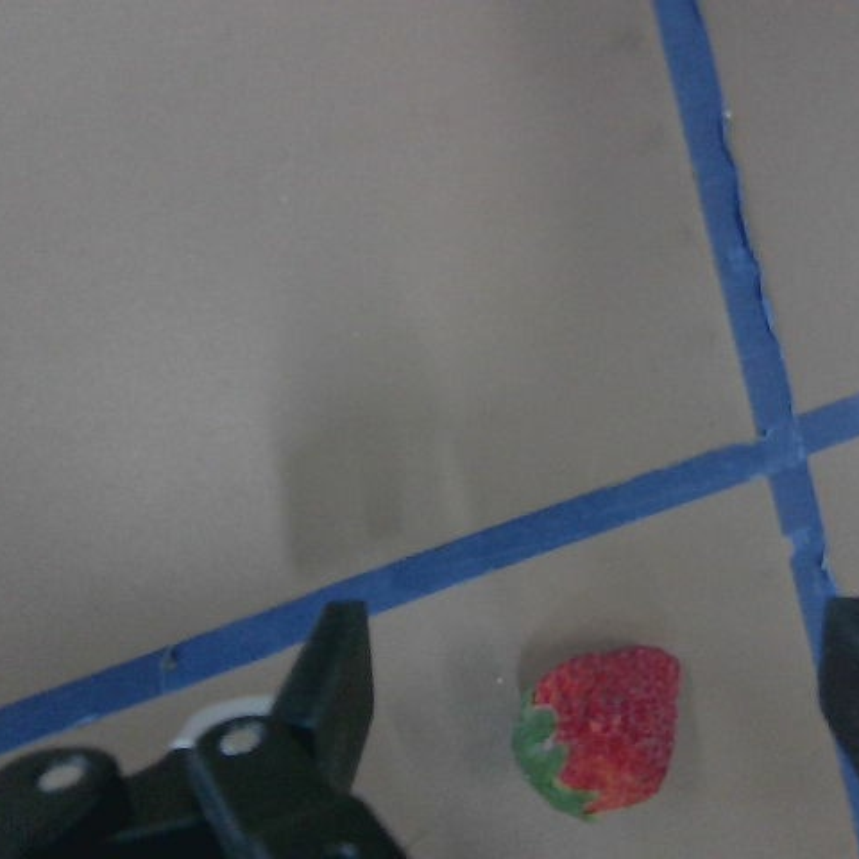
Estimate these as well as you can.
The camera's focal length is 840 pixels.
From the wrist camera view, how far is the strawberry from the fingertips? Measure in m.
0.022
